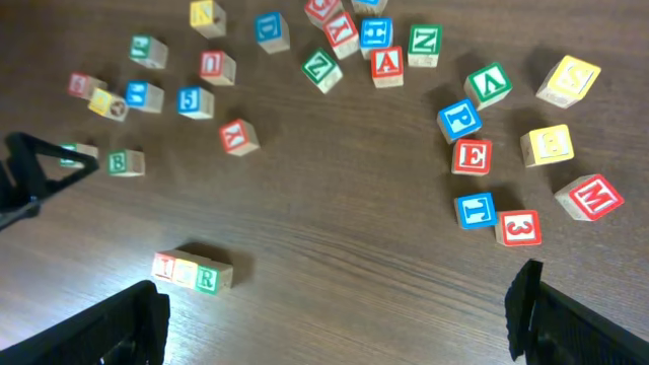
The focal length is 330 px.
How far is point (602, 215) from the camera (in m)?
0.273
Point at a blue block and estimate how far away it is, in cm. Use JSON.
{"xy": [375, 32], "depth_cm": 33.3}
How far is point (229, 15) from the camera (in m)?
0.417
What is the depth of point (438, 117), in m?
0.321
